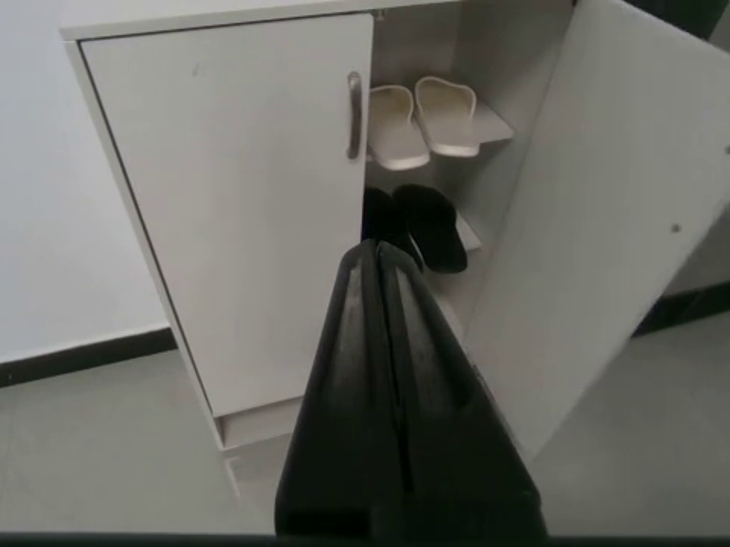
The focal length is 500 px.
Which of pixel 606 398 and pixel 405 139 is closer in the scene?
pixel 405 139

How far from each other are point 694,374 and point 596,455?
0.997ft

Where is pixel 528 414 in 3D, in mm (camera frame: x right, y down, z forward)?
(268, 233, 842)

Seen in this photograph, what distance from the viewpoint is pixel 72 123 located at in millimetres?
629

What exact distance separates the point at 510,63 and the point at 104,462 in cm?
87.3

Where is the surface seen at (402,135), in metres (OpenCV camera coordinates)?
(0.041, -0.159, 0.584)

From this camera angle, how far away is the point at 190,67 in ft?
1.25

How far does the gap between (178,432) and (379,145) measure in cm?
62.8

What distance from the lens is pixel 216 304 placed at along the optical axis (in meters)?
0.57

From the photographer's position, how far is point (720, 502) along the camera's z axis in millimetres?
878

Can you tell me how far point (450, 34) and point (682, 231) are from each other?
0.41 m

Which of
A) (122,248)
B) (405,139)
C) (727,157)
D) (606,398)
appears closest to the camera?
(727,157)

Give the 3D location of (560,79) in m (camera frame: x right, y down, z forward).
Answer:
(0.213, -0.213, 0.564)

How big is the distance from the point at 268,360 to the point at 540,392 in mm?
428

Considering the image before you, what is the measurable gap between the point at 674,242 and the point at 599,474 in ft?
1.75

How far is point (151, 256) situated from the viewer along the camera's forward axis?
48.6 cm

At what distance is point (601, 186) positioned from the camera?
570 millimetres

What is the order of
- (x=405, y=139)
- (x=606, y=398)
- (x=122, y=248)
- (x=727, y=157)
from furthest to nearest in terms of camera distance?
(x=606, y=398)
(x=122, y=248)
(x=405, y=139)
(x=727, y=157)

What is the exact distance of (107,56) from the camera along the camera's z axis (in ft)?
1.16

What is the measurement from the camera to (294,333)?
0.66 meters

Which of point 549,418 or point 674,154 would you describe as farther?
point 549,418

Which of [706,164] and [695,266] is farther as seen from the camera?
[695,266]

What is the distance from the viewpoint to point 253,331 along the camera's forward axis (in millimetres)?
628
